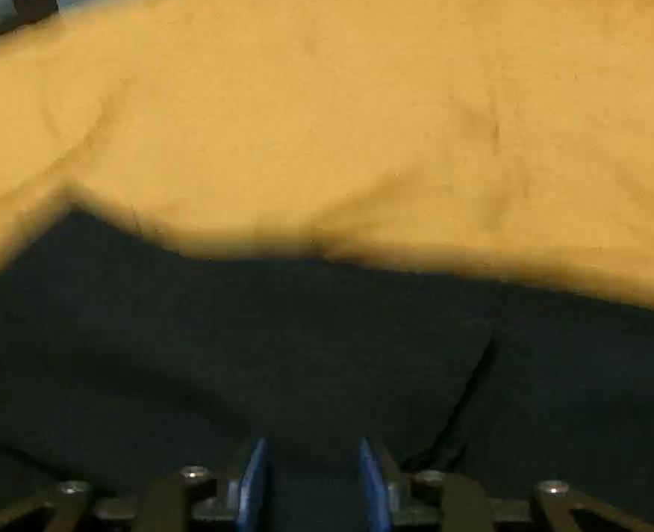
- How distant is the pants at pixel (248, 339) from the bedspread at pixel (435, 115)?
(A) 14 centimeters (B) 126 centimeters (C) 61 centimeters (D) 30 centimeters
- (D) 30 centimeters
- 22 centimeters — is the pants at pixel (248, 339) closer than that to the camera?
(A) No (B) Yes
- (B) Yes
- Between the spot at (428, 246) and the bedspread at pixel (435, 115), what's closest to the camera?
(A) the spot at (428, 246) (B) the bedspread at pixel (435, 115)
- (A) the spot at (428, 246)
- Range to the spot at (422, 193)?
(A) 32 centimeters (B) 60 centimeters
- (A) 32 centimeters
